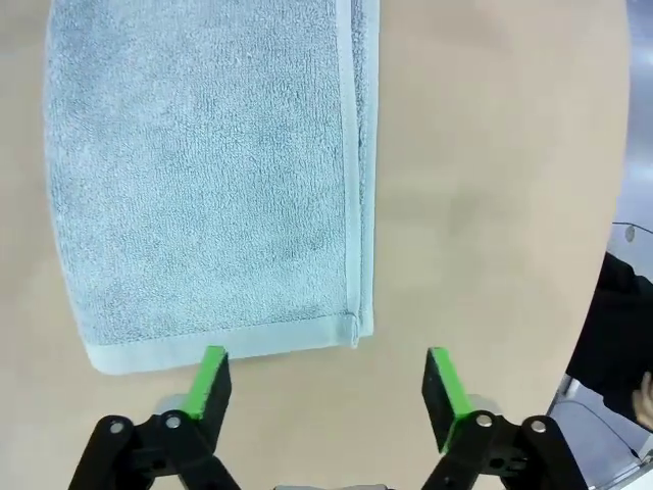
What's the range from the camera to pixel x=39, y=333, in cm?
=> The depth is 18.6 centimeters.
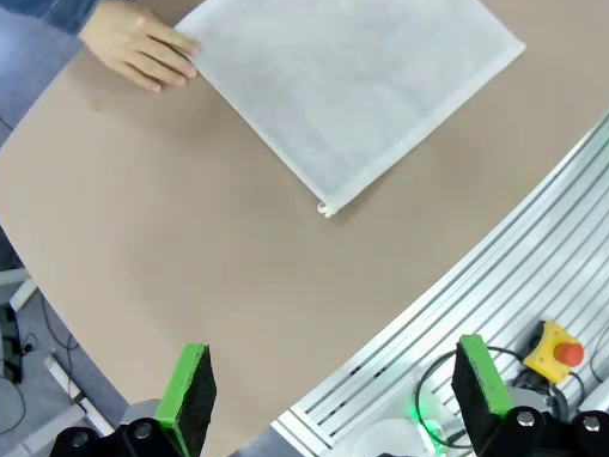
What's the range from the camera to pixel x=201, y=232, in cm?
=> The depth is 55.5 centimeters.
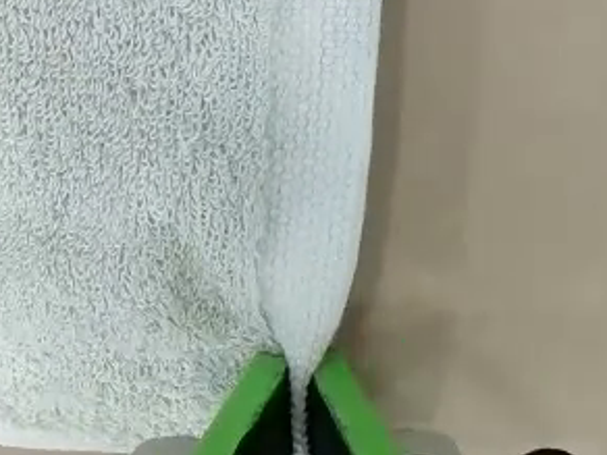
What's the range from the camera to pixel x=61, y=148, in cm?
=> The depth is 13.7 centimeters.
